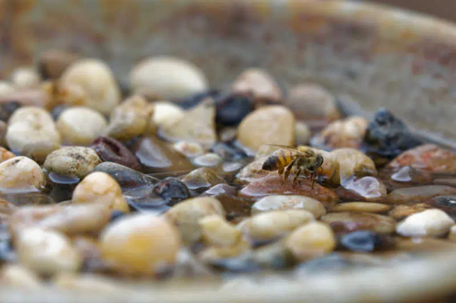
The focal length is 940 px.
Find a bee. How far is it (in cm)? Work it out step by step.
Location: (295, 161)
Edges: (265, 160), (322, 164)
Apparent size = √((322 − 265)² + (164 − 160)²) = 57 px
Physical size ≈ 1.3 cm
Distance from the camera = focal length × physical size ÷ apparent size = 940 × 1.3 ÷ 57 = 21.4 cm
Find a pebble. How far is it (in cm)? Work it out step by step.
Location: (289, 189)
Edges: (244, 187), (338, 197)
Apparent size = √((338 − 244)² + (197 − 187)²) = 95 px
Physical size ≈ 2.2 cm
Distance from the camera = focal length × physical size ÷ apparent size = 940 × 2.2 ÷ 95 = 21.8 cm
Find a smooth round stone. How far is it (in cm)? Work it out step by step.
Location: (140, 244)
Edges: (100, 246), (180, 242)
Apparent size = √((180 − 100)² + (246 − 242)²) = 80 px
Physical size ≈ 1.5 cm
Distance from the camera = focal length × physical size ÷ apparent size = 940 × 1.5 ÷ 80 = 17.6 cm
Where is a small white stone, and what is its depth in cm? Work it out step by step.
Location: (47, 251)
Edges: (15, 240), (81, 264)
Apparent size = √((81 − 15)² + (264 − 240)²) = 70 px
Physical size ≈ 1.3 cm
Distance from the camera = focal length × physical size ÷ apparent size = 940 × 1.3 ÷ 70 = 17.5 cm
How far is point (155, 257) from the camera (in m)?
0.170
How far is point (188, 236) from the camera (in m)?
0.188
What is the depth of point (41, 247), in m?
0.172
